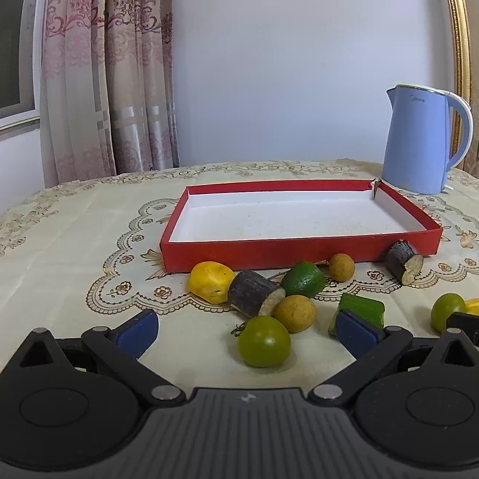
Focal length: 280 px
(1) is a 10 millimeters opening between the fingers too small for the green tomato @ <265, 341>? Return a boolean.
Solution: true
(2) Considering the location of the tan round fruit @ <296, 311>, what displacement along the camera's left/right, up/down and forward/back would the green tomato @ <265, 341> need to reach it?
Solution: 24 millimeters to the right, 12 millimeters up, 30 millimeters forward
